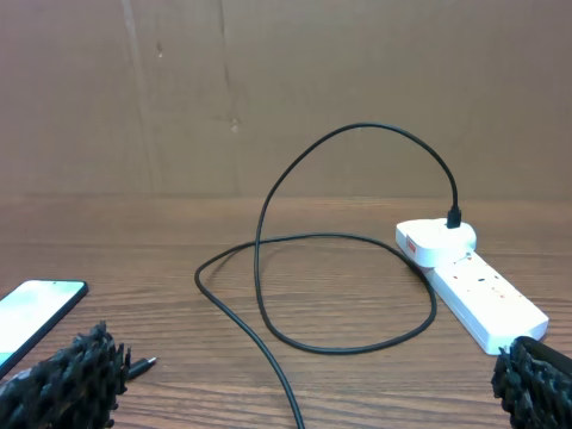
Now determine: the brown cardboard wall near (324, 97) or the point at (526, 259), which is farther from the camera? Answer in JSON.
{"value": "brown cardboard wall near (324, 97)"}
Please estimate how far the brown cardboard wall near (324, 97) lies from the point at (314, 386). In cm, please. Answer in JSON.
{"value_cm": 40.5}
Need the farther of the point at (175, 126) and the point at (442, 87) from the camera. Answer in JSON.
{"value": "point at (175, 126)"}
